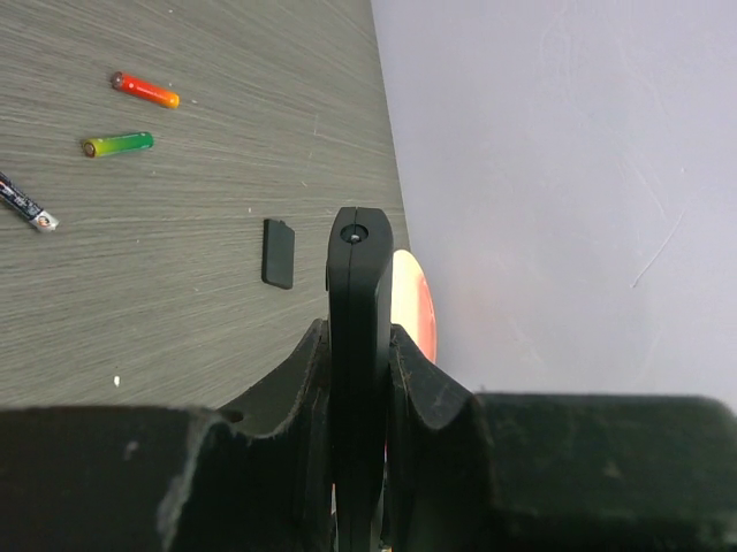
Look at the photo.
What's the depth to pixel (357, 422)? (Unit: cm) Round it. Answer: 10 centimeters.
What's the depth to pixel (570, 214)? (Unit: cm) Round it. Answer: 65 centimeters.
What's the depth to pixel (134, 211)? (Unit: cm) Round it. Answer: 28 centimeters.
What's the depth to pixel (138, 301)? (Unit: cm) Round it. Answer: 27 centimeters.
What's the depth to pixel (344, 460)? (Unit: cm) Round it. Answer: 11 centimeters.
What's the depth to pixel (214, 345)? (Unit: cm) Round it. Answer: 32 centimeters.
